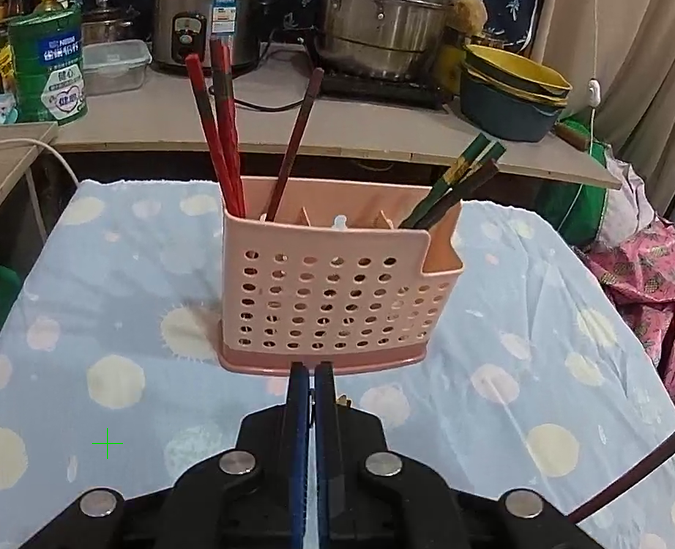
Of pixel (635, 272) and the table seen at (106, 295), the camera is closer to the table seen at (106, 295).
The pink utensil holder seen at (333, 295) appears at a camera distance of 32.0 cm.
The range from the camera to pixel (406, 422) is 34.6 cm.
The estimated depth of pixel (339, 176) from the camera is 71.2 cm.
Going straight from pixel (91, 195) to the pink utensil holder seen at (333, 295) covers 36.8 cm.
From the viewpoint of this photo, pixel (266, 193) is 32.2 cm away.
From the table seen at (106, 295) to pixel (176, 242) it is 10.3 cm.
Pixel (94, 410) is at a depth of 29.6 cm.
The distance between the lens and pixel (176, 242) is 45.8 cm.
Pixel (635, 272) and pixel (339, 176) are 72.7 cm apart.
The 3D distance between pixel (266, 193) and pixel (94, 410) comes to 21.2 cm.
